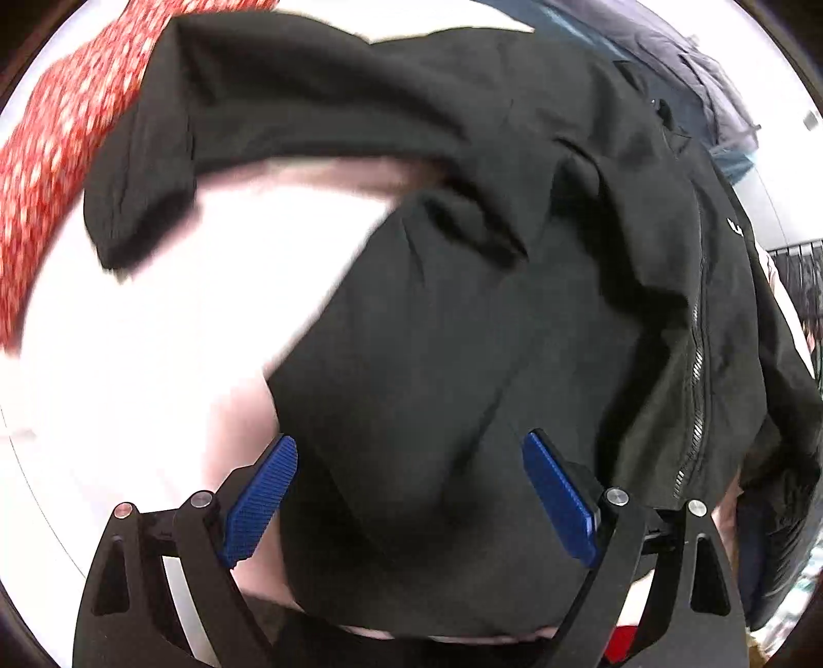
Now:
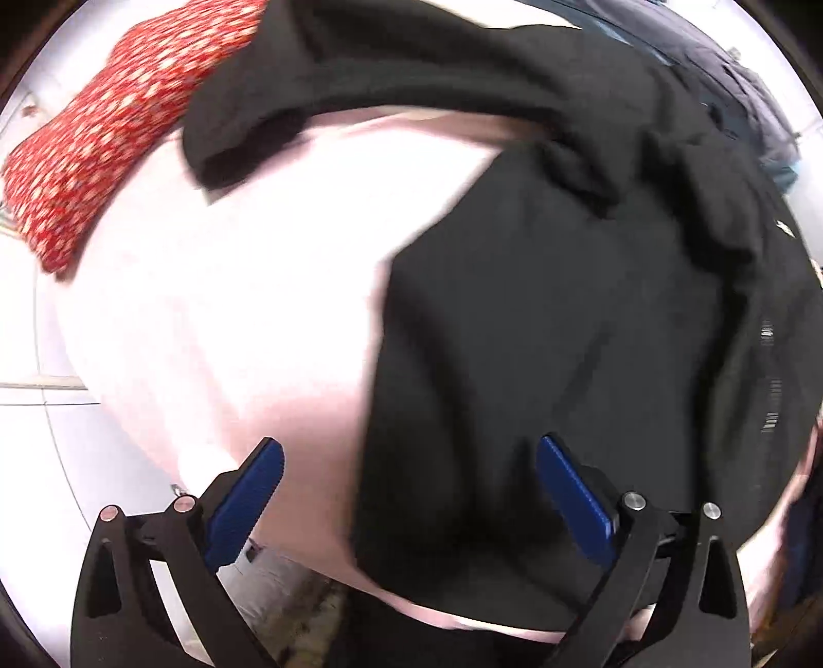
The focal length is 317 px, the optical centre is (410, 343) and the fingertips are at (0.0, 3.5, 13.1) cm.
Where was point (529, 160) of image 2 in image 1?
[428, 208]
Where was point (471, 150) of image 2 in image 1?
[366, 202]
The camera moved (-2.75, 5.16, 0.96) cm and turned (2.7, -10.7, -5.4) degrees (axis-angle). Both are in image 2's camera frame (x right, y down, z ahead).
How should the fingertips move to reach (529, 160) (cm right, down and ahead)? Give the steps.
Match in image 1: (428, 208)
Lens distortion: too large to triangulate
Depth ≈ 15.5 cm
Right of the camera ≈ 7.0 cm
Down from the camera ≈ -10.8 cm
From the fingertips = (right, down, depth) - fingertips = (7.0, -10.8, 15.5) - (0.0, 3.5, 13.1) = (7.0, -14.3, 2.4) cm
Between the fingers? no
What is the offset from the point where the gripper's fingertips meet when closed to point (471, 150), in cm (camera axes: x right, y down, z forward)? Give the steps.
Match in image 1: (366, 202)
Lens distortion: too large to triangulate
Depth ≈ 19.2 cm
Right of the camera ≈ 4.4 cm
Down from the camera ≈ -13.7 cm
From the fingertips = (right, down, depth) - fingertips = (4.4, -13.7, 19.2) - (0.0, 3.5, 13.1) = (4.4, -17.2, 6.1) cm
Between the fingers? no
